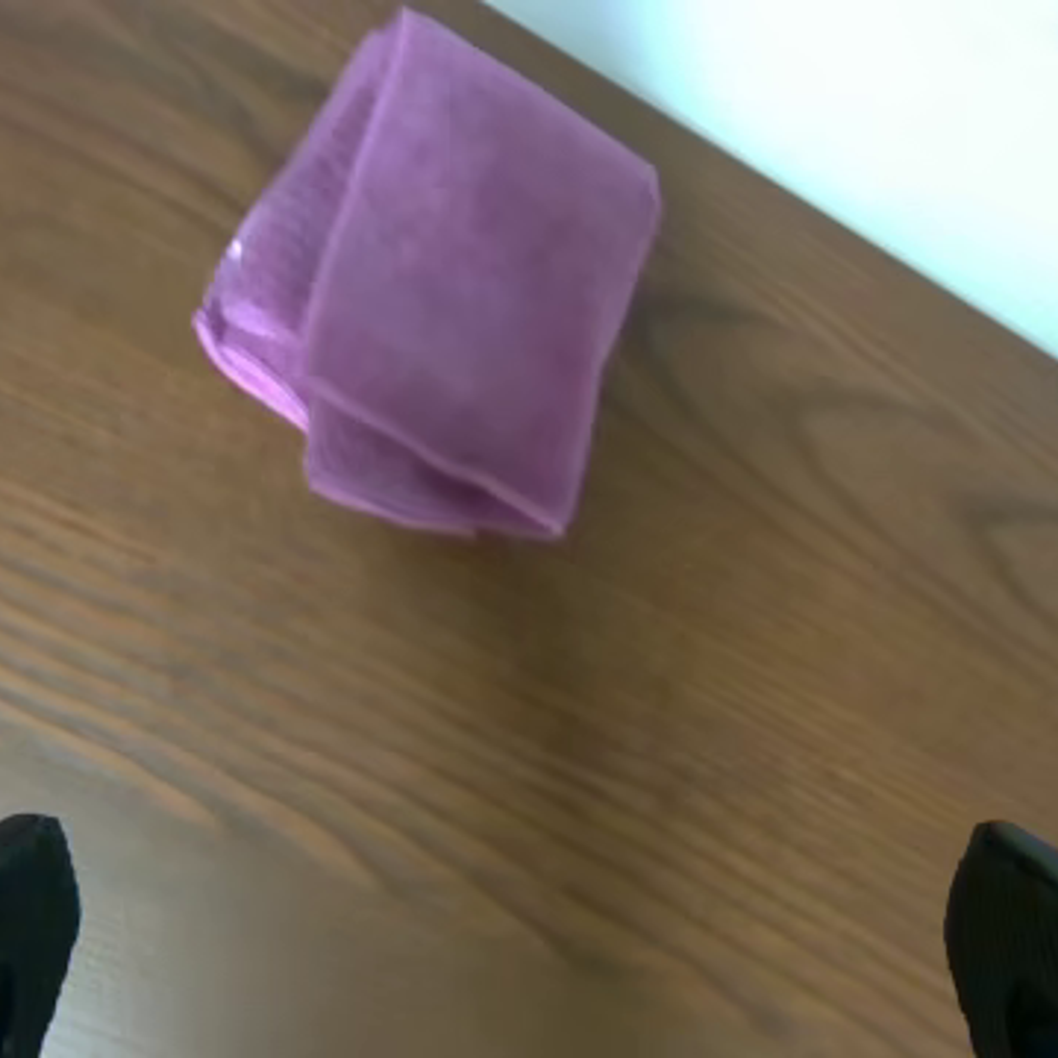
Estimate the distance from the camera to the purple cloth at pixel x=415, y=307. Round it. The purple cloth at pixel x=415, y=307 has a depth from the camera of 31 cm.
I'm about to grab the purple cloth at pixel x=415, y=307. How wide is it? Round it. Edge to edge, the purple cloth at pixel x=415, y=307 spans 13 cm.
